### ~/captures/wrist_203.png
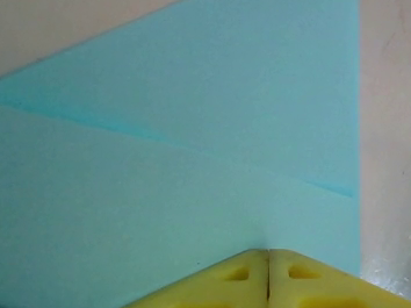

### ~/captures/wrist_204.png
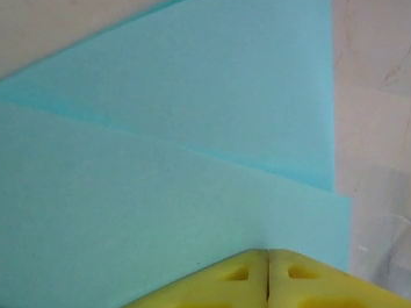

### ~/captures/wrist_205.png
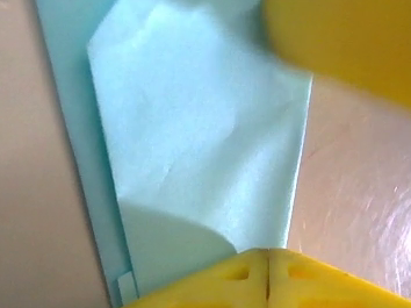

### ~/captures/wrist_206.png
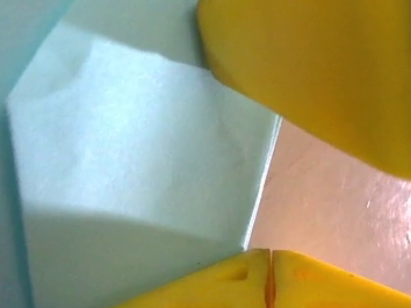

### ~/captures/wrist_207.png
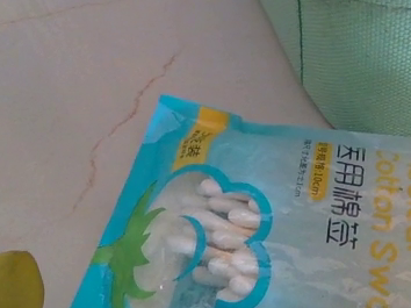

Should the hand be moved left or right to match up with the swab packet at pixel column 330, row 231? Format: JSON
{"answer": "right"}

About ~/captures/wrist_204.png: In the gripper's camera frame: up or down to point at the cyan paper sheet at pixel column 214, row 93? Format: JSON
{"answer": "up"}

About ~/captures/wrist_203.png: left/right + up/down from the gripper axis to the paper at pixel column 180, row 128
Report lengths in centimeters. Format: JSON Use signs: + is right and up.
{"right_cm": -1.3, "up_cm": 3.9}

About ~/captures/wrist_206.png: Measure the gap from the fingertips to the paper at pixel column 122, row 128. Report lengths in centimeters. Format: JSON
{"answer_cm": 4.5}

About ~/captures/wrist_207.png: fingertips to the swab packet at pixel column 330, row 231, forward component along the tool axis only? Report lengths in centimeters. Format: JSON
{"answer_cm": 4.9}

